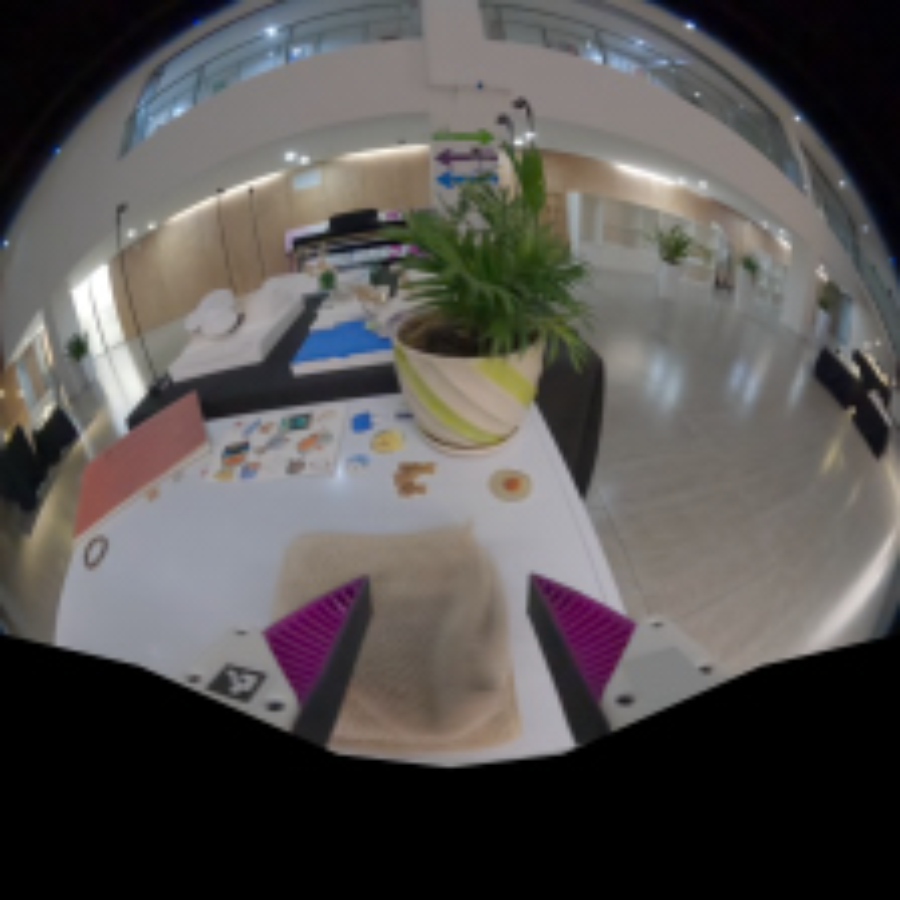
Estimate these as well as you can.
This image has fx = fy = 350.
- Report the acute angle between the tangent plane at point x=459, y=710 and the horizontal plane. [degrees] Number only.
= 2
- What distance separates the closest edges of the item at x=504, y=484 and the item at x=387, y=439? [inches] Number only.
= 5.1
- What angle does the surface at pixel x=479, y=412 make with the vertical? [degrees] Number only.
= 10
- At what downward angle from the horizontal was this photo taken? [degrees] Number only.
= 39
